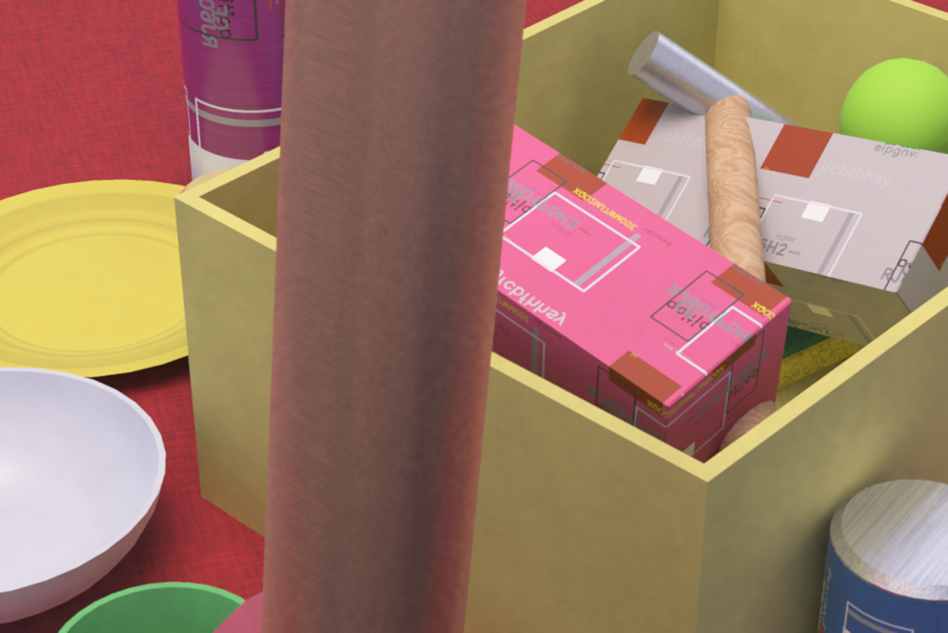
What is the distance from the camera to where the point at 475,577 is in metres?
0.885

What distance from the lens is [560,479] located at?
2.678ft

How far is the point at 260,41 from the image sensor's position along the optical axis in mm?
1177

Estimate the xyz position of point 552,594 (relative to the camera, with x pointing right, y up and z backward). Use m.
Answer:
(0.032, -0.114, -0.851)

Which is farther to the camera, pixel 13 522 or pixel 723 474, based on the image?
pixel 13 522

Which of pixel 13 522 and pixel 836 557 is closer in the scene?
pixel 836 557

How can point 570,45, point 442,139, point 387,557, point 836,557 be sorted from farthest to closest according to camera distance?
point 570,45 > point 836,557 > point 387,557 > point 442,139

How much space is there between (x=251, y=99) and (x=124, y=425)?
0.874 ft

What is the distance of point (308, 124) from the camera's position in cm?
57.5

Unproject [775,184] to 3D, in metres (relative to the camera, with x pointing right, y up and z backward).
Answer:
(0.149, 0.065, -1.026)

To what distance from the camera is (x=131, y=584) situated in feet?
3.170

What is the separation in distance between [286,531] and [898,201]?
44.1 centimetres

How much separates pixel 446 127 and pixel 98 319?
612 millimetres

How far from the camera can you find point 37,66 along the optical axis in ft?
4.622

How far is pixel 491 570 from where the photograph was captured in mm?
874

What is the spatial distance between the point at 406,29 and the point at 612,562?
32.5 cm

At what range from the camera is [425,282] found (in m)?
0.590
